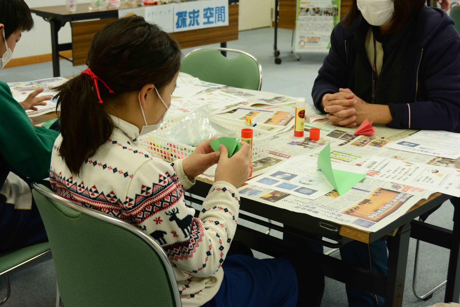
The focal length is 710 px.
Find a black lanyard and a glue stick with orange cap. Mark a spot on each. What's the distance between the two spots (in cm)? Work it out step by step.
Black lanyard: at (374, 73), depth ≈ 210.2 cm
Glue stick with orange cap: at (249, 141), depth ≈ 166.0 cm
Gap in the image plane ≈ 43.5 cm
Depth gap = 210.2 - 166.0 = 44.2 cm
Straight-line distance = √(gap in the image plane² + depth gap²) = √(43.5² + 44.2²) = 62.0 cm
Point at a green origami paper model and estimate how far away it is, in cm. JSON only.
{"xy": [337, 174], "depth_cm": 162.4}
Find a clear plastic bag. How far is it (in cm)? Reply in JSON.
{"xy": [196, 128], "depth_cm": 180.9}
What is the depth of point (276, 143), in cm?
186.8
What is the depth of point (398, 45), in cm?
200.8
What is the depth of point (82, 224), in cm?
128.2
